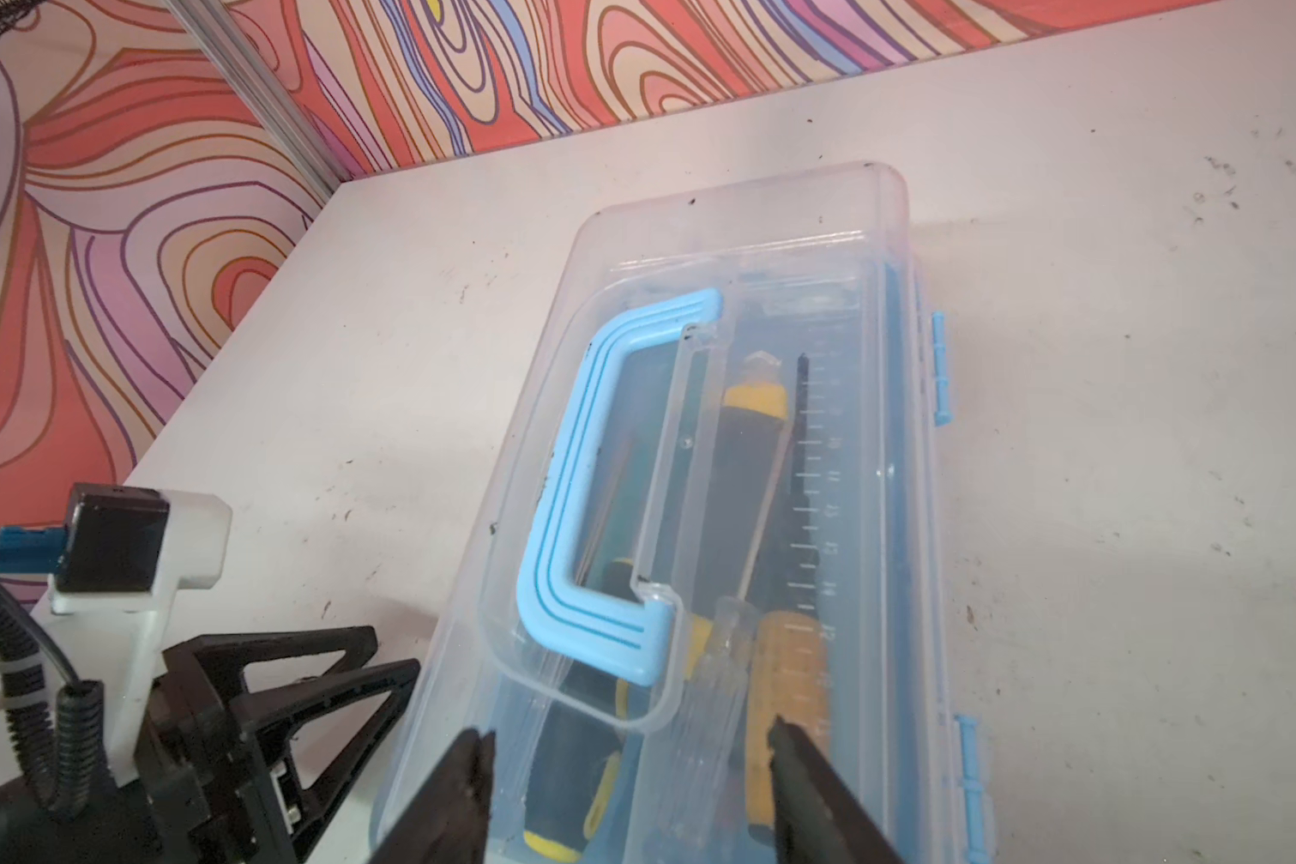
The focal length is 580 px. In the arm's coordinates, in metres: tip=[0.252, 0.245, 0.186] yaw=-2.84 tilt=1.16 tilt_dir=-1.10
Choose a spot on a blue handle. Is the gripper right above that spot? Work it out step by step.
Blue handle: at (613, 632)
Going straight down, the gripper lands at: (773, 841)
Offset right in the image ≈ -0.026 m
Offset up in the image ≈ 0.045 m
Image right, in the arm's axes = (cos(yaw), sin(yaw)) = (cos(-2.84), sin(-2.84)) = (-0.955, -0.297)
Image up, in the arm's axes = (-sin(yaw), cos(yaw)) = (0.297, -0.955)
Move = offset right × image right + offset up × image up = -0.026 × (-0.955, -0.297) + 0.045 × (0.297, -0.955) = (0.038, -0.035) m
Goal = tip + move = (0.252, 0.245) + (0.038, -0.035) = (0.290, 0.210) m
Distance to move = √(0.038² + (-0.035)²) = 0.052 m
Lined up (within 0.02 m)? 0.052 ≥ 0.02, so no
